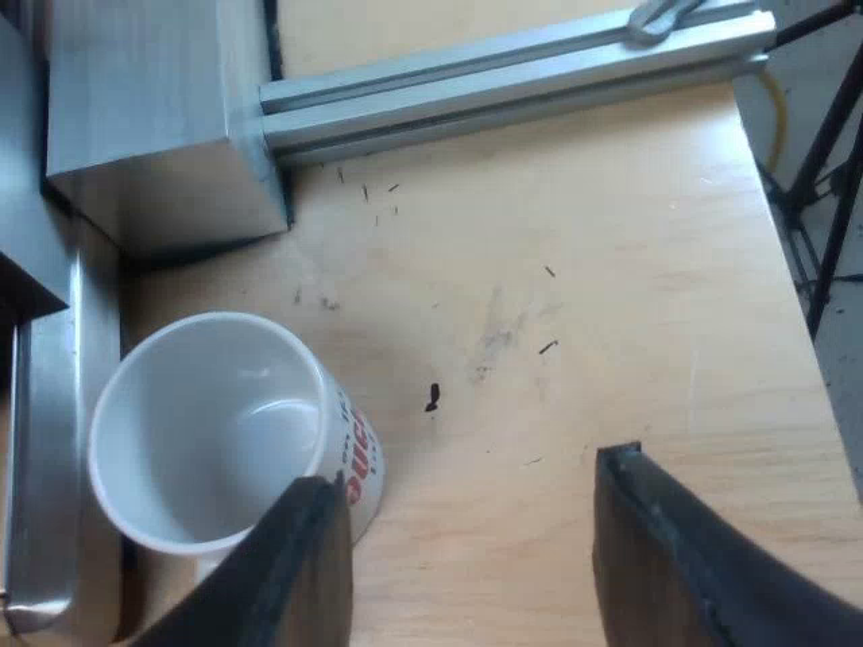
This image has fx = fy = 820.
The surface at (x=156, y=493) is 6.4 cm above the work surface.
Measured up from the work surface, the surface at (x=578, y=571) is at 0.0 cm.
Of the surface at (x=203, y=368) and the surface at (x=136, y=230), the surface at (x=203, y=368) is higher.
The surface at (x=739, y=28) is 3.0 cm above the work surface.
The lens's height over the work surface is 34.7 cm.
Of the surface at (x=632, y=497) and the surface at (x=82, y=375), the surface at (x=82, y=375) is lower.
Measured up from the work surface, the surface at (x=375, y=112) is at 3.1 cm.
